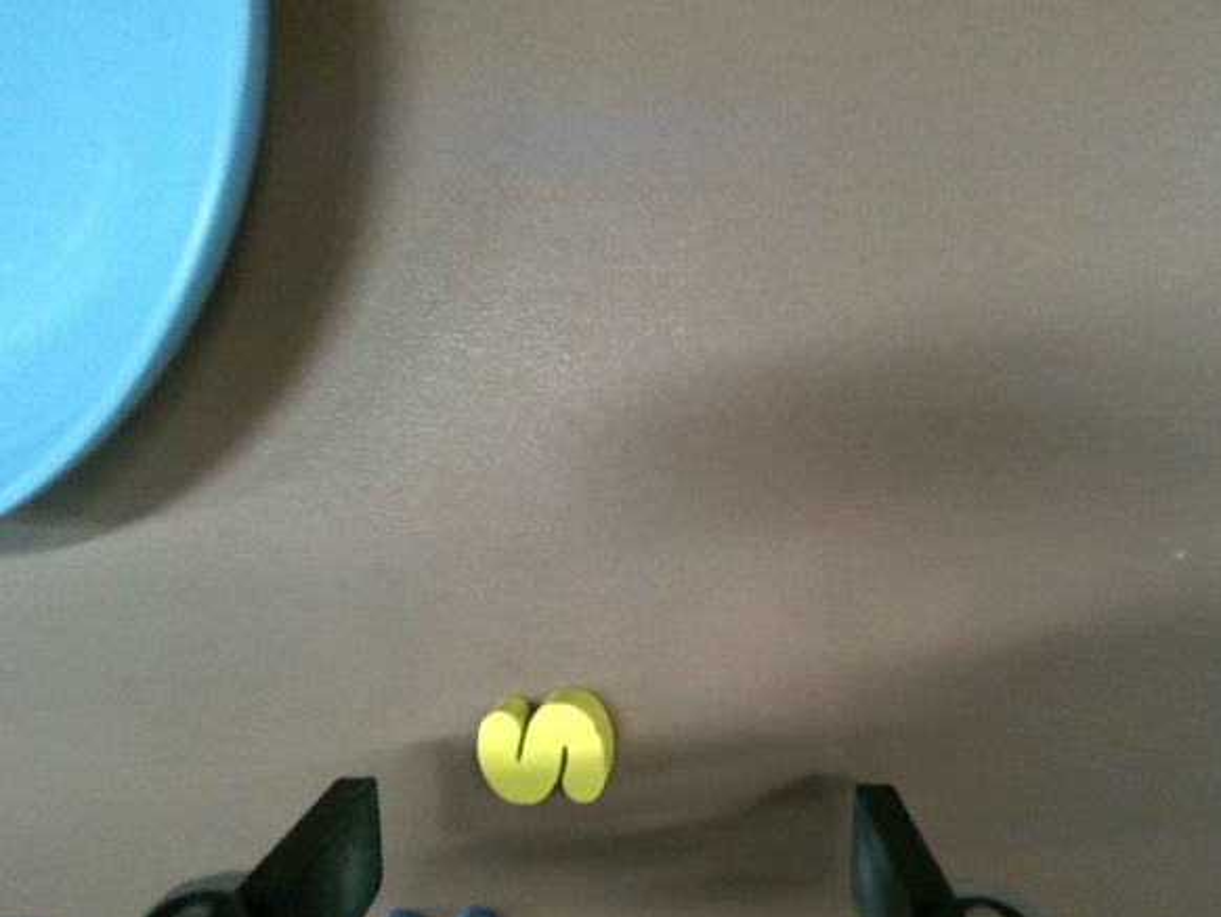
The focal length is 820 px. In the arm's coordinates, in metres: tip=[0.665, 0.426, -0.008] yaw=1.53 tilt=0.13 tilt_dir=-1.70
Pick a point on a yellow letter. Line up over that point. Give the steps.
Yellow letter: pixel (567, 743)
Spot straight below the gripper: (623, 802)
Error right in the image ~ -0.007 m
Error up in the image ~ 0.018 m
Image right, in the arm's axes = (cos(yaw), sin(yaw)) = (cos(1.53), sin(1.53)) = (0.041, 0.999)
Image up, in the arm's axes = (-sin(yaw), cos(yaw)) = (-0.999, 0.041)
Move = error right * image right + error up * image up = -0.007 * (0.041, 0.999) + 0.018 * (-0.999, 0.041) = (-0.018, -0.006) m
Goal = tip + move = (0.665, 0.426) + (-0.018, -0.006) = (0.647, 0.420) m
Distance to move = sqrt((-0.018)**2 + (-0.006)**2) = 0.019 m
Lined up before the move (within 0.02 m)? 0.019 < 0.02, so yes
